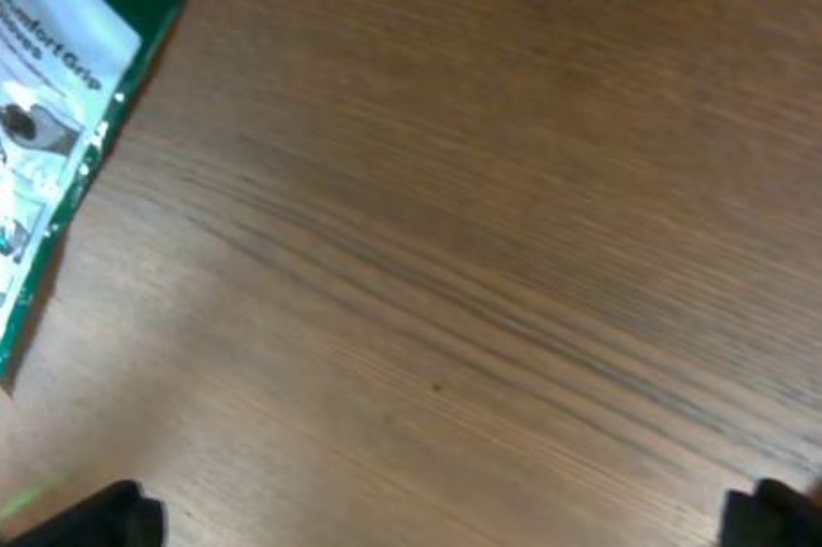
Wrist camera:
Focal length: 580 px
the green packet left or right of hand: left
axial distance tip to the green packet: 6.9in
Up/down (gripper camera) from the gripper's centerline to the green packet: up
